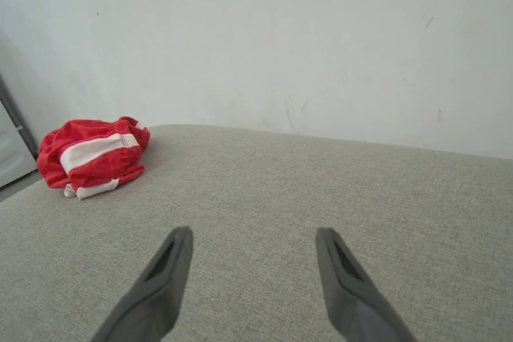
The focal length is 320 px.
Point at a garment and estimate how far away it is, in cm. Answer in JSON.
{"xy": [90, 151], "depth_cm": 38.6}
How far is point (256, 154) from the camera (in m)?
0.419
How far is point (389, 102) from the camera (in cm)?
51.0
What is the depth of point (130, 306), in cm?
7.5
